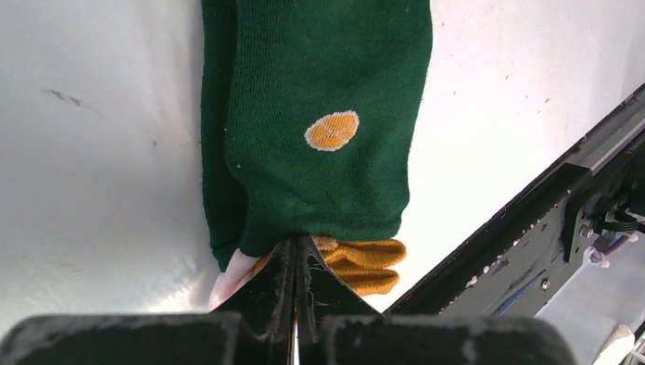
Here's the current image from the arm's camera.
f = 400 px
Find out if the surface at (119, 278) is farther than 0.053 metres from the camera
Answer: yes
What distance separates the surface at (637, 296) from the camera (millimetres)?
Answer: 640
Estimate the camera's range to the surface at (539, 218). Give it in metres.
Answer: 0.299
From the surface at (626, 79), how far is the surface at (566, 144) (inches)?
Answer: 2.9
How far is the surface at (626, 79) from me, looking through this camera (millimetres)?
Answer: 305
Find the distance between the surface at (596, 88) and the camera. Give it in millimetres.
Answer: 280
